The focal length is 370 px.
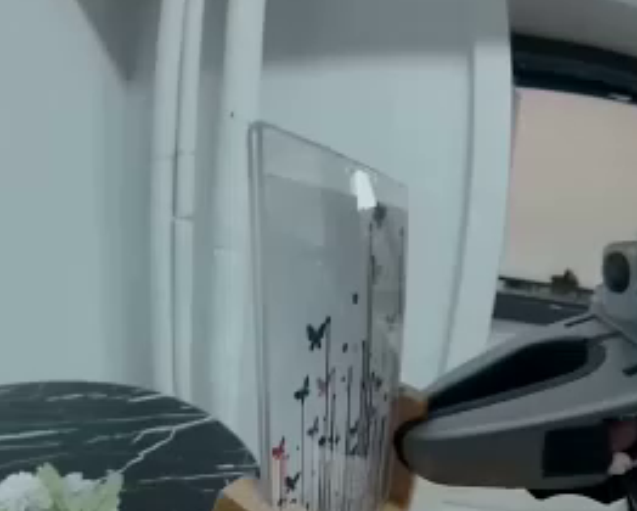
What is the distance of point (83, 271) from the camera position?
36.29 inches

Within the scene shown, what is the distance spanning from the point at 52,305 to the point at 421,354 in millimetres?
999

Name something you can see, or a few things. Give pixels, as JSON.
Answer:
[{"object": "pane", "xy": [331, 332]}]

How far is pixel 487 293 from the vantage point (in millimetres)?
903

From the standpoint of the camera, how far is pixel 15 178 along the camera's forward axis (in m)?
0.704

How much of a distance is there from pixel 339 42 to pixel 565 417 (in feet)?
3.445

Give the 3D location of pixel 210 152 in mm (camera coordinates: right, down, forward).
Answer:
(-243, -247, 840)

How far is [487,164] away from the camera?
35.14 inches

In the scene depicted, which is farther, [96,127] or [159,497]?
[96,127]

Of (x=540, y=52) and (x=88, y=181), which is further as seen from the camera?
(x=540, y=52)

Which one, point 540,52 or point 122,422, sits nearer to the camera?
point 122,422

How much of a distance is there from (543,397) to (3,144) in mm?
1013

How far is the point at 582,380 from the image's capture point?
112mm

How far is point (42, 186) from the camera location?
78.4 centimetres

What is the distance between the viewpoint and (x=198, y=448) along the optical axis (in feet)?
1.606

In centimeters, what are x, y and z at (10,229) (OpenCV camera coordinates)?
(-70.6, -9.7, 69.2)

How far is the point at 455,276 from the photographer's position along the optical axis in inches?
36.90

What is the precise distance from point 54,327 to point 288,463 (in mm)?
1013
